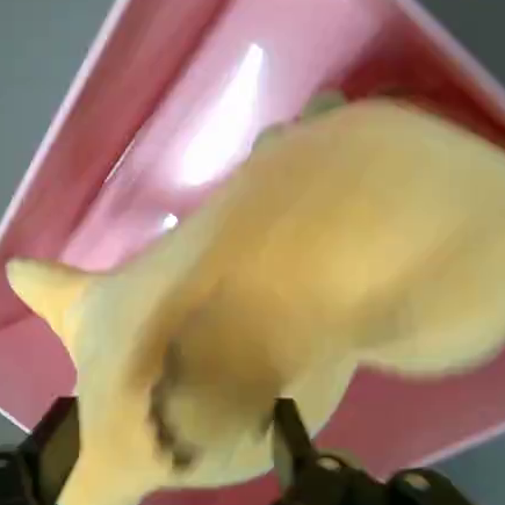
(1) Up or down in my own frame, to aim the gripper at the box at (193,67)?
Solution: up
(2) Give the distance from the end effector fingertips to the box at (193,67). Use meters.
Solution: 0.199 m
